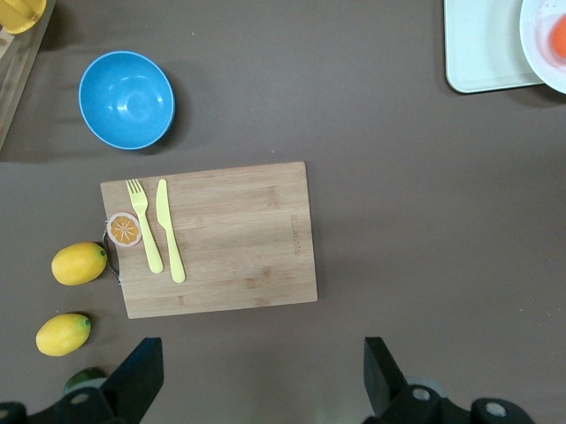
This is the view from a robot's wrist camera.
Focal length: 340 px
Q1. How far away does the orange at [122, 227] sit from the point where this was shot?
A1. 55.3cm

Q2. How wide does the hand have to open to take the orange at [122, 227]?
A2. 5.4cm

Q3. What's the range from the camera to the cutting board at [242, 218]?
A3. 55.7cm

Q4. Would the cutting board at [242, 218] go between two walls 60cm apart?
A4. yes

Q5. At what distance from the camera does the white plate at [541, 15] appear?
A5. 51.7cm

